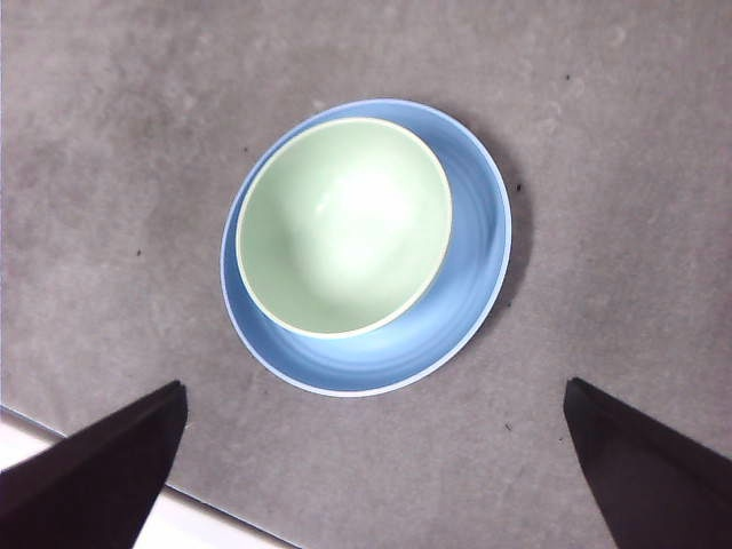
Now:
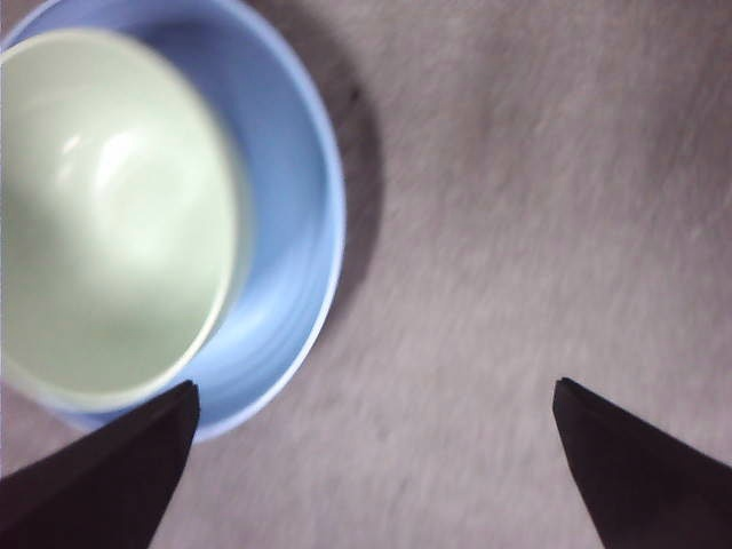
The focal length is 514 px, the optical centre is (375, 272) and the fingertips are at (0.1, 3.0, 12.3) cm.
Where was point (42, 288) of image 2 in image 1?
[280, 274]
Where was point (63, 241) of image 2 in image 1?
[299, 251]
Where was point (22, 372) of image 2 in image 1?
[259, 302]
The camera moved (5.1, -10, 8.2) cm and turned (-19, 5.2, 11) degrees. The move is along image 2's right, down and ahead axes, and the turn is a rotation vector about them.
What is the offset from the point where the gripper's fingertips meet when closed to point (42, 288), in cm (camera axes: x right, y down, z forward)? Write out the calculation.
In image 1: (280, 274)
Lens distortion: small
Without the rotation = (280, 274) rotated by (19, -5.2, -11) degrees = (210, 121)
Shift in x = 210 - 42 = 168 px
Pixels from centre = 210 - 375 = -165 px
Depth = (focal length × move right - pixels from centre × move ahead) / shift = (514 × 5.1 - (-165) × 8.2) / 168 = (2621.4 - (-1353)) / 168 = 3974.4 / 168 = 23.7 cm
Right of the camera ≈ -15.2 cm
Down from the camera ≈ 0.7 cm
Offset = (right, down, depth) - fingertips = (-15.2, 0.7, 23.7) - (0.1, 3.0, 12.3) = (-15.3, -2.3, 11.4) cm
Between the fingers? no
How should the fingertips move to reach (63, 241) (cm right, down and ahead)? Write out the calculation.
In image 1: (299, 251)
Lens distortion: small
Without the rotation = (299, 251) rotated by (19, -5.2, -11) degrees = (223, 92)
Shift in x = 223 - 63 = 160 px
Pixels from centre = 223 - 375 = -152 px
Depth = (focal length × move right - pixels from centre × move ahead) / shift = (514 × 5.1 - (-152) × 8.2) / 160 = (2621.4 - (-1246.4)) / 160 = 3867.8 / 160 = 24.2 cm
Right of the camera ≈ -14.5 cm
Down from the camera ≈ -1.4 cm
Offset = (right, down, depth) - fingertips = (-14.5, -1.4, 24.2) - (0.1, 3.0, 12.3) = (-14.6, -4.4, 11.9) cm
Between the fingers? no
